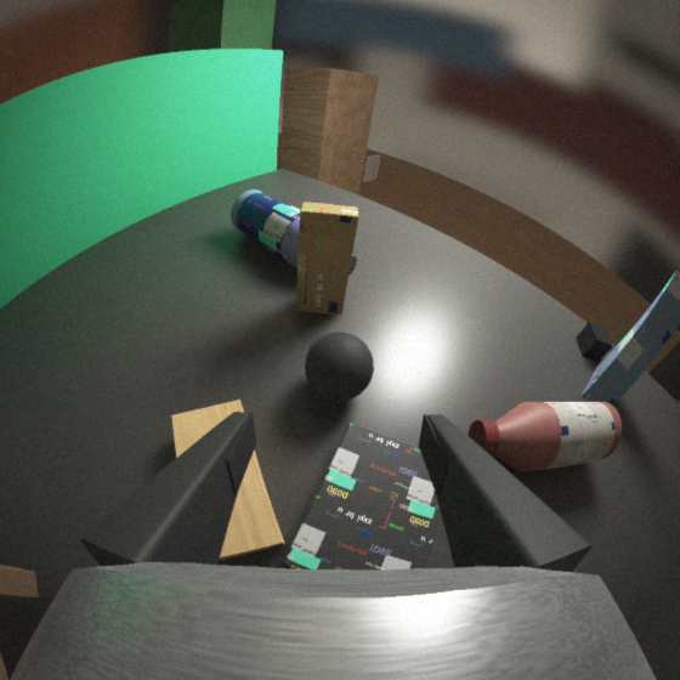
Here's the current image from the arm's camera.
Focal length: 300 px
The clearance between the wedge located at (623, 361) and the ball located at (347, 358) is 11.2 inches.
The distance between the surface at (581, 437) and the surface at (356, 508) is 7.7 inches.
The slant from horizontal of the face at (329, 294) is 90 deg.
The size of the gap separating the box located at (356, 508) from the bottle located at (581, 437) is 0.7 inches.
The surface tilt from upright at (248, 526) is 90 deg.
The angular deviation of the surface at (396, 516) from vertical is 90 deg.
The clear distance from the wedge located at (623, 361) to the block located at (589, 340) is 0.4 inches.
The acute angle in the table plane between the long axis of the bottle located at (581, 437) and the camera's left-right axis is 2 deg.
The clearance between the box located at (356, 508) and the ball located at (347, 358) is 0.8 inches.
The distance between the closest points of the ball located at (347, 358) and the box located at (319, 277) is 2.4 inches.
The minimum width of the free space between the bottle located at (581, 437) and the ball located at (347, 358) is 3.6 inches.
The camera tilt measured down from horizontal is 49 deg.
